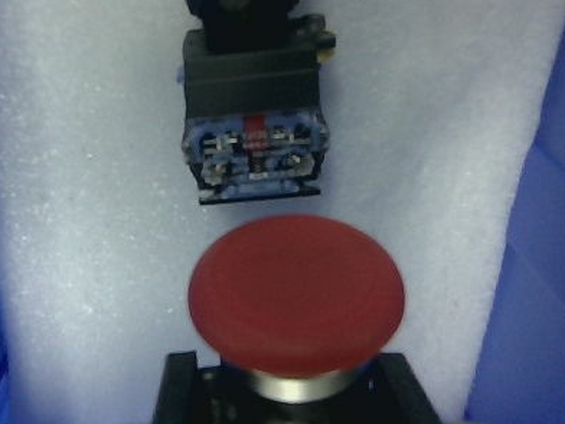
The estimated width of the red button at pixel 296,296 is 0.044m.
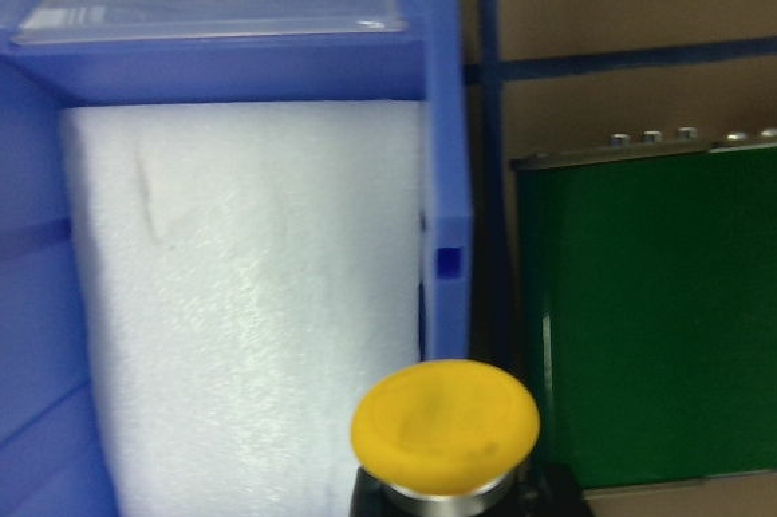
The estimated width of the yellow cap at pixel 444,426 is 0.044m.
